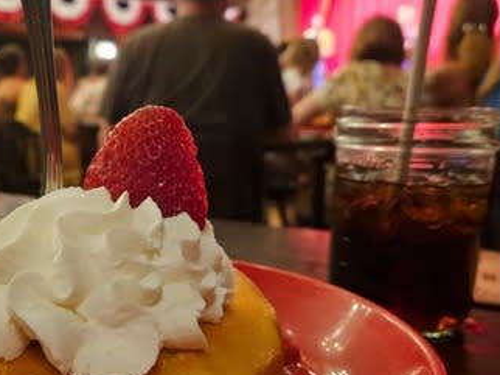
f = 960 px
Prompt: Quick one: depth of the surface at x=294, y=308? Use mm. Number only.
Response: 275

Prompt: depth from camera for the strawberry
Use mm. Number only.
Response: 252

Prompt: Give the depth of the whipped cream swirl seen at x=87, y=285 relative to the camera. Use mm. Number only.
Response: 257

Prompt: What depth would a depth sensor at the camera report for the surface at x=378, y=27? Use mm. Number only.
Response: 251

